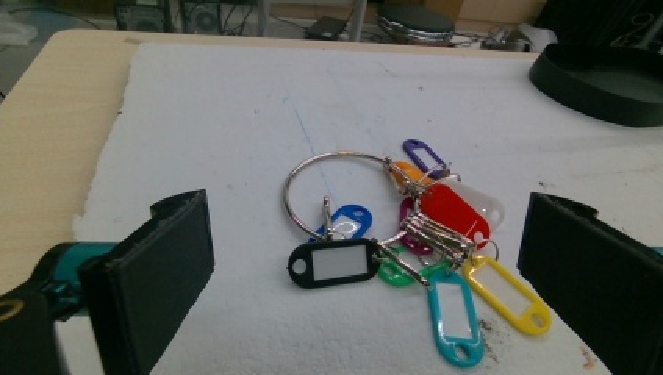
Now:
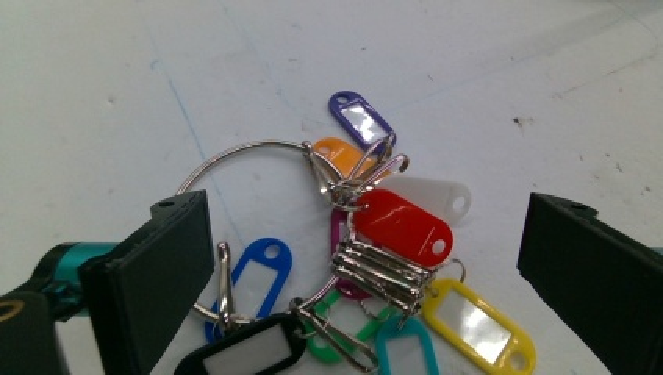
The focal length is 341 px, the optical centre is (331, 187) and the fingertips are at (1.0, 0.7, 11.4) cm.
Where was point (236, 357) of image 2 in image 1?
[332, 258]
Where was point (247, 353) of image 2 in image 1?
[339, 259]
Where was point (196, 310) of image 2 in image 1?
[306, 228]
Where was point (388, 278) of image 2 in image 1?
[444, 236]
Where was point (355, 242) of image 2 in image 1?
[420, 215]
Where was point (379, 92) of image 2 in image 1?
[439, 146]
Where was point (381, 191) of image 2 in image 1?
[442, 185]
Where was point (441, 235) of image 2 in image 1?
[482, 227]
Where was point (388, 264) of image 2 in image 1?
[444, 231]
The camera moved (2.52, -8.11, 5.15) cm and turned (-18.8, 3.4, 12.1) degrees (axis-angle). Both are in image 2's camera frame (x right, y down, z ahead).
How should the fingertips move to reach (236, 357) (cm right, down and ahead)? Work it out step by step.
Match in image 1: (332, 258)
Lens distortion: small
With the camera's turn undone = (332, 258) rotated by (18.8, -3.4, -12.1) degrees = (315, 146)
Parallax in y = 146 - 357 = -211 px
Pixels from centre = 146 - 187 = -41 px
Depth = (focal length · move down - pixels from centre · move ahead) / parallax = (341 · (-8.11) - (-41) · 5.15) / (-211) = (-2765.51 - (-211.15)) / (-211) = -2554.36 / (-211) = 12.1 cm
Right of the camera = (x - centre x) · depth / focal length = (236 - 331) · 12.1 / 341 = -3.4 cm
Down from the camera = (y - centre y) · depth / focal length = (357 - 187) · 12.1 / 341 = 6.0 cm
From the fingertips = (right, down, depth) - fingertips = (-3.4, 6.0, 12.1) - (1.0, 0.7, 11.4) = (-4.4, 5.3, 0.7) cm
Is that point where the fingertips would close? no
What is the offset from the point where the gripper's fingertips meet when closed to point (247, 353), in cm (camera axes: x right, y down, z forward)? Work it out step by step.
Match in image 1: (339, 259)
Lens distortion: small
With the camera's turn undone = (339, 259) rotated by (18.8, -3.4, -12.1) degrees = (322, 146)
Parallax in y = 146 - 353 = -207 px
Pixels from centre = 146 - 187 = -41 px
Depth = (focal length · move down - pixels from centre · move ahead) / parallax = (341 · (-8.11) - (-41) · 5.15) / (-207) = (-2765.51 - (-211.15)) / (-207) = -2554.36 / (-207) = 12.3 cm
Right of the camera = (x - centre x) · depth / focal length = (247 - 331) · 12.3 / 341 = -3.0 cm
Down from the camera = (y - centre y) · depth / focal length = (353 - 187) · 12.3 / 341 = 6.0 cm
From the fingertips = (right, down, depth) - fingertips = (-3.0, 6.0, 12.3) - (1.0, 0.7, 11.4) = (-4.0, 5.3, 0.9) cm
Is that point where the fingertips would close? no
